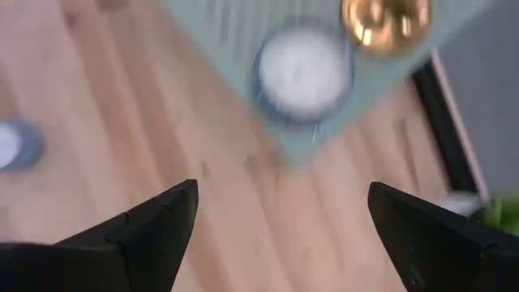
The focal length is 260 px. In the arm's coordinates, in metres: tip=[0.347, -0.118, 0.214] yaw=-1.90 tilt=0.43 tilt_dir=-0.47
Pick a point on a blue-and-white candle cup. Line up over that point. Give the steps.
Blue-and-white candle cup: at (303, 68)
Going straight down, the gripper lands at: (256, 172)
Error right in the picture ≈ 0.017 m
Error up in the picture ≈ 0.067 m
Picture right, in the arm's axes = (cos(yaw), sin(yaw)) = (cos(-1.90), sin(-1.90)) = (-0.323, -0.946)
Picture up, in the arm's axes = (-sin(yaw), cos(yaw)) = (0.946, -0.323)
Move = error right × picture right + error up × picture up = 0.017 × (-0.323, -0.946) + 0.067 × (0.946, -0.323) = (0.058, -0.038) m
New position = tip + move = (0.347, -0.118) + (0.058, -0.038) = (0.405, -0.156) m
Length of the move = √(0.058² + (-0.038)²) = 0.069 m
Already lined up (within 0.02 m)? 0.069 ≥ 0.02, so no
